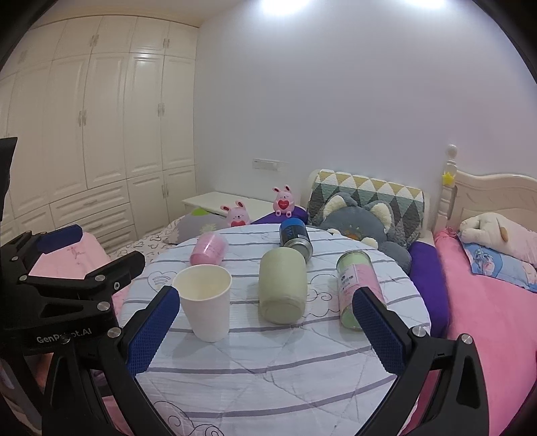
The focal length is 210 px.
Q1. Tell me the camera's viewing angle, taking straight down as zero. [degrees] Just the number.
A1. 70

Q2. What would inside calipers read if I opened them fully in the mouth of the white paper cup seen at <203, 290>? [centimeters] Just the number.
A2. 6.7

